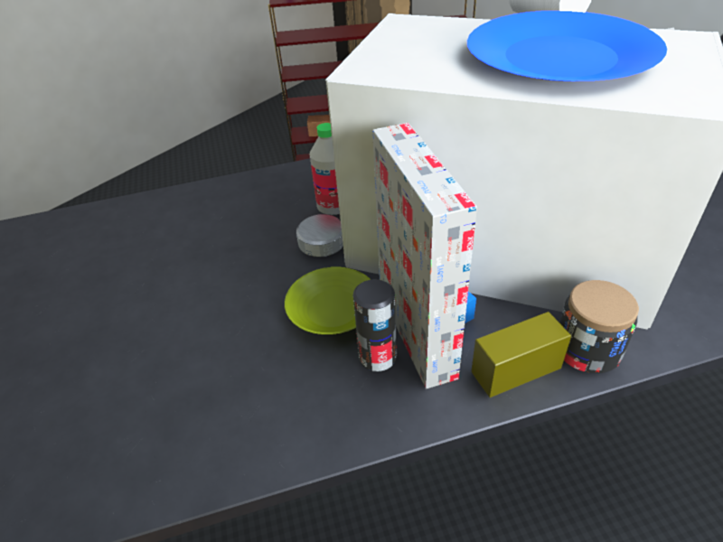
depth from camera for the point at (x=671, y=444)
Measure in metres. It's 1.597 metres away.
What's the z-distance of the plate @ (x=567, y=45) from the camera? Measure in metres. Estimated at 0.725 metres.
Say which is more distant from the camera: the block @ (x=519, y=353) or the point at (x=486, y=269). The point at (x=486, y=269), I'd say.
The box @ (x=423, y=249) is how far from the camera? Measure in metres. Looks like 0.584 metres.
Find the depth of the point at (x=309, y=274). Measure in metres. 0.870 metres.
